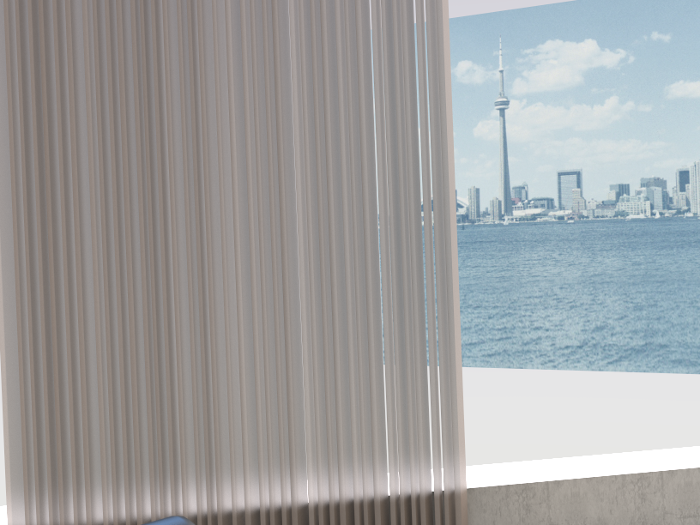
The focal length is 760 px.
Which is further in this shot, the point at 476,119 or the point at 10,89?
the point at 476,119

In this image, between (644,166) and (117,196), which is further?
(644,166)

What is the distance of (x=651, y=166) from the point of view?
28746 millimetres

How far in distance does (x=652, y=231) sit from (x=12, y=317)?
2977cm

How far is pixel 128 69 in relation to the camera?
1842mm

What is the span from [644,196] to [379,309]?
2932cm

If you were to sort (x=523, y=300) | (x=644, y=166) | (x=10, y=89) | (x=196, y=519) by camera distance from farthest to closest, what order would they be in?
(x=523, y=300) > (x=644, y=166) > (x=196, y=519) > (x=10, y=89)

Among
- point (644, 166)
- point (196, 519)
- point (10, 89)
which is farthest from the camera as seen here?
point (644, 166)

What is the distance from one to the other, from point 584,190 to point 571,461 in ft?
95.4

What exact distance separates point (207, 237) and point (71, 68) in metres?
0.51

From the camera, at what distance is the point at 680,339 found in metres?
28.7

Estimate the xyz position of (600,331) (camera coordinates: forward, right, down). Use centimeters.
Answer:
(2984, 987, 272)

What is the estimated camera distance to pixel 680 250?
28.5 metres

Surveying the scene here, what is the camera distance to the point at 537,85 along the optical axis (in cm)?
3029

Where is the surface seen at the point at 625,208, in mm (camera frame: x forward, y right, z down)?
(29212, 10723, -2082)

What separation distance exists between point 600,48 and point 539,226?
24.1ft

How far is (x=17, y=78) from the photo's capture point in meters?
1.82

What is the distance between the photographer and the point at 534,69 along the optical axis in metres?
30.3

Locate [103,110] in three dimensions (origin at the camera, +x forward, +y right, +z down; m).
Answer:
(1.83, -0.59, -0.37)

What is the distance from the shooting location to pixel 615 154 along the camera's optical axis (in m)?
29.3

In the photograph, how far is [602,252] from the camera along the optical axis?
29.6 metres

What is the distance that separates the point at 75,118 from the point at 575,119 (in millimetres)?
30022

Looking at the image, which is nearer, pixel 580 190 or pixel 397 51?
pixel 397 51
